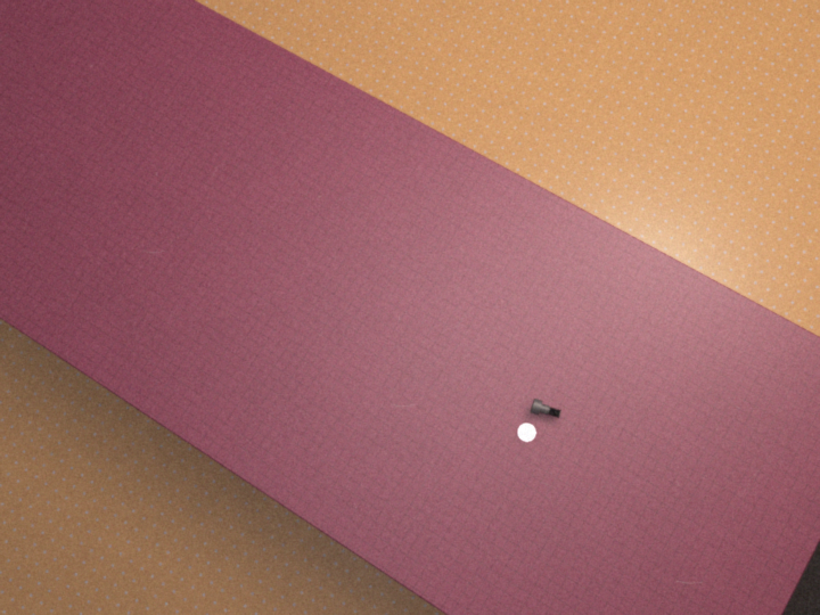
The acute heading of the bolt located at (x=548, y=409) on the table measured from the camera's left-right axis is 18°.
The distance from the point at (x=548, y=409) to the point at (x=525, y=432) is 4.1 cm.
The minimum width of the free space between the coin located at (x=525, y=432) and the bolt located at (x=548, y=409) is 1.4 cm.
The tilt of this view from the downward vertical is 14°.
